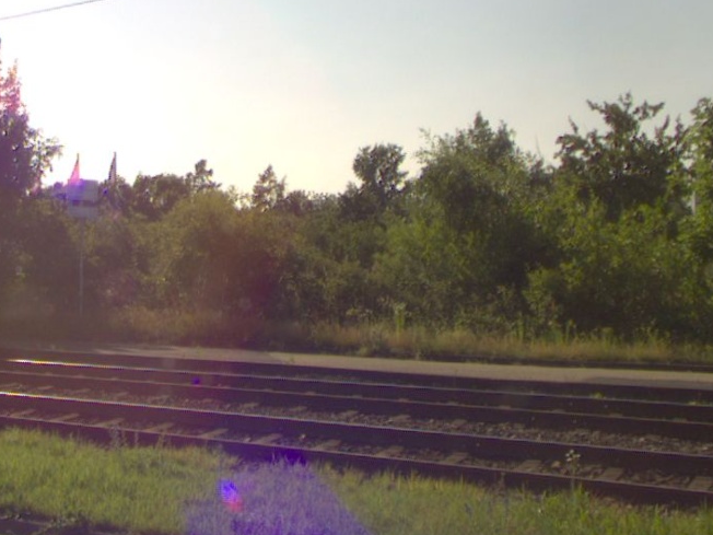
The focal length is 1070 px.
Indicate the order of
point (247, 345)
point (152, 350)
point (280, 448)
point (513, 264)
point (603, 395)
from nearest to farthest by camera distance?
point (280, 448), point (603, 395), point (152, 350), point (247, 345), point (513, 264)

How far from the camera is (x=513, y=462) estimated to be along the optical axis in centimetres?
1015

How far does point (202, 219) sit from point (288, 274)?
9.91 feet

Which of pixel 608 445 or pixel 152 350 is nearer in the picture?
pixel 608 445

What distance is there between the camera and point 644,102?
4080cm

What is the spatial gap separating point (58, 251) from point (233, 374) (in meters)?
13.2

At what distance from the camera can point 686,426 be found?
11.6 meters

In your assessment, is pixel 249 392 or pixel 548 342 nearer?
pixel 249 392

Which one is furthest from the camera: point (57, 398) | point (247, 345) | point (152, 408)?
point (247, 345)

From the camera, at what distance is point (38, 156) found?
28782 mm

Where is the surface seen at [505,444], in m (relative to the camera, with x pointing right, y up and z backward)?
(1.29, -1.54, -10.24)

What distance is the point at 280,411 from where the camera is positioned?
12.7m

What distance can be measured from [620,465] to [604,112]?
1271 inches

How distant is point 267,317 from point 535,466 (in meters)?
14.6

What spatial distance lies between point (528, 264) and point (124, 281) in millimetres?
9590

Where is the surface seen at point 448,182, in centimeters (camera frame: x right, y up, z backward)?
(197, 187, -2552)

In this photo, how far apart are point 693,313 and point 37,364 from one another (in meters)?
11.9

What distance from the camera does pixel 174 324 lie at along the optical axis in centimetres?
2386

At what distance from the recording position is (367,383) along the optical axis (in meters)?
15.7

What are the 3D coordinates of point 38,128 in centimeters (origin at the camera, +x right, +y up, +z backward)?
(-882, 373, -2894)

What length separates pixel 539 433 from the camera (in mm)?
11334

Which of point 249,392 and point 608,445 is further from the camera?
point 249,392

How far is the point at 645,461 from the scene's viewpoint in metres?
9.78
